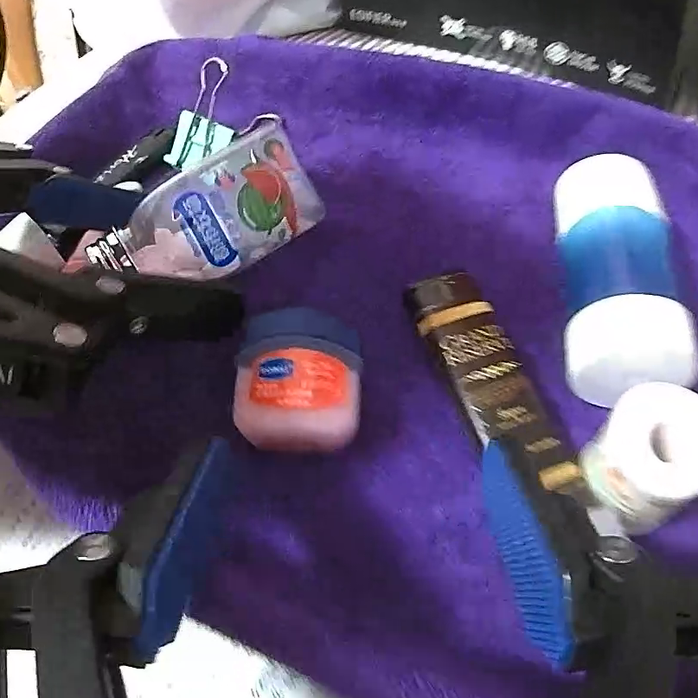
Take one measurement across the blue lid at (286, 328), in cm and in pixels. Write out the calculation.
Actual size ≈ 3.1 cm
Opposite edges: (245, 327), (356, 332)
Apparent size = √((356 - 245)² + (332 - 327)²) = 111 px
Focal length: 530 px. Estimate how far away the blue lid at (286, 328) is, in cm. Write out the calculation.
Depth = focal length · actual size / apparent size = 530 · 3.1 / 111 = 14.8 cm
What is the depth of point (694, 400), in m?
0.11
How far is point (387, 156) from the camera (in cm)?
21.9
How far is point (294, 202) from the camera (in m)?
0.18
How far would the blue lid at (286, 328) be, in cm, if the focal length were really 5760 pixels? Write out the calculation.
Depth = focal length · actual size / apparent size = 5760 · 3.1 / 111 = 160.9 cm
